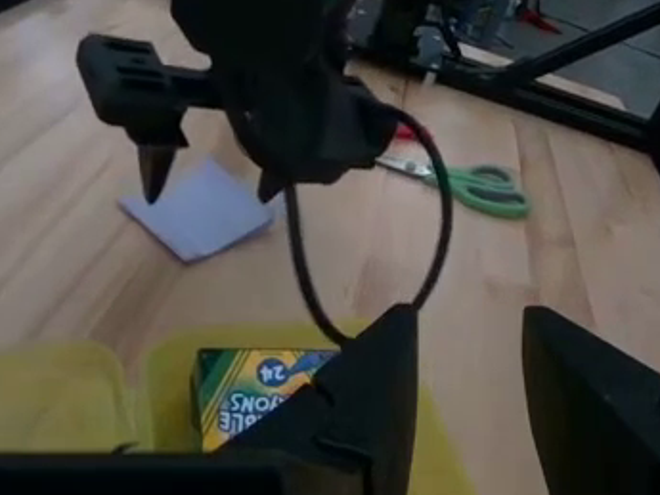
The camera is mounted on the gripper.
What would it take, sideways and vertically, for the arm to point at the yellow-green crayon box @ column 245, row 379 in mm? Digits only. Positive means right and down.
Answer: -94, 112
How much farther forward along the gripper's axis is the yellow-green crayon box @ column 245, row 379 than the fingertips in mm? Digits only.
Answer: 157
